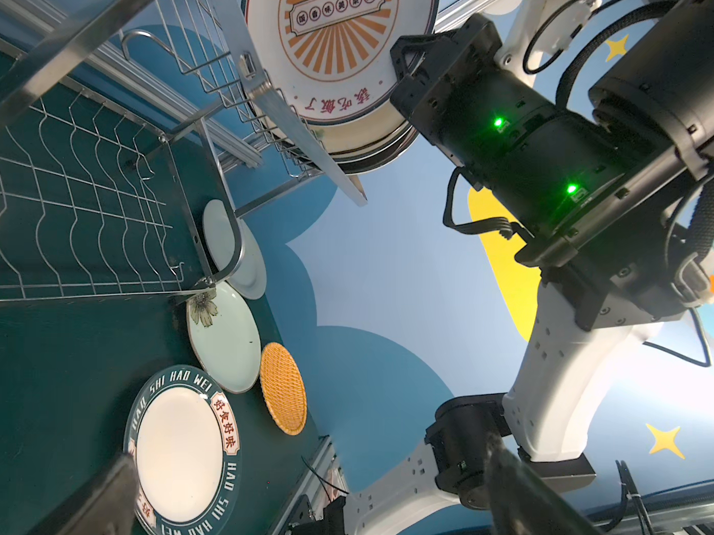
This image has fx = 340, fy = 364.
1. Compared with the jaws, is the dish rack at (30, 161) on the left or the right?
Left.
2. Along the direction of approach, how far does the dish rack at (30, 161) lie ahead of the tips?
Approx. 32.3 centimetres.
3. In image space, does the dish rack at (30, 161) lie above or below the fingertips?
Above.
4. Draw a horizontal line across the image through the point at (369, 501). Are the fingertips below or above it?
Above.
